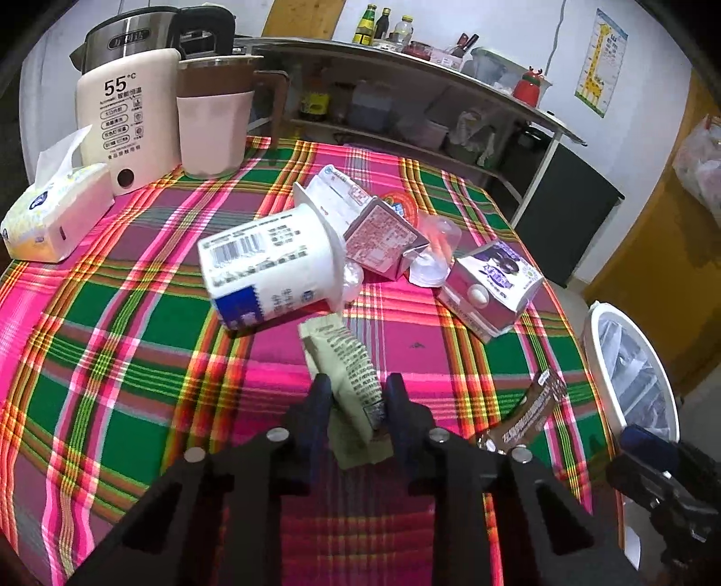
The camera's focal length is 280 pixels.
The point at (313, 405) has a depth from the camera of ninety-five millimetres.
From the viewpoint of this photo, the point at (159, 294) is one hundred thirty-nine millimetres away.
The vector from the point at (159, 294) to the point at (347, 75) has a length of one thousand one hundred eleven millimetres.
The point at (347, 75) and the point at (273, 354) differ in depth, and the closer of them is the point at (273, 354).
Along the camera's viewing axis, the point at (276, 280) is one hundred sixteen millimetres out.
